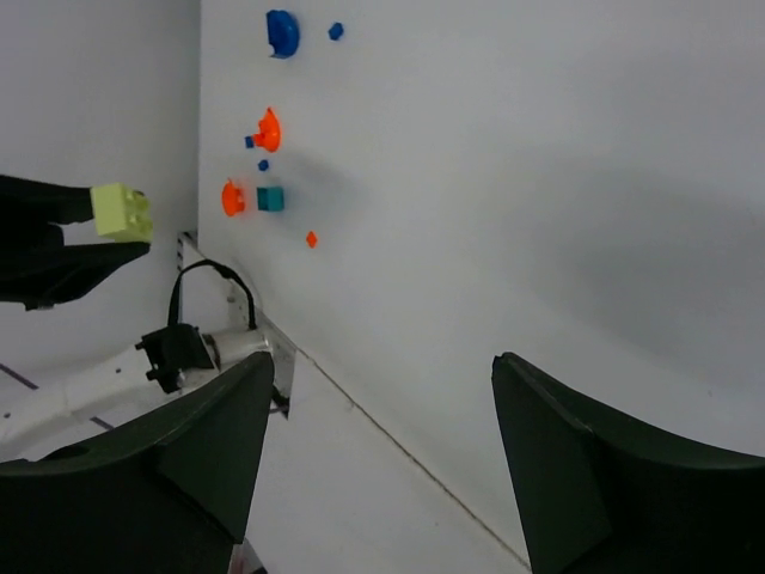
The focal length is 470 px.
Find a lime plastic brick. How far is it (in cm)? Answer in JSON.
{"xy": [121, 208], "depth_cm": 30.1}
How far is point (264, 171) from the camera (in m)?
0.641
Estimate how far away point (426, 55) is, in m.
0.408
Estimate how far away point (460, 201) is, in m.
0.408
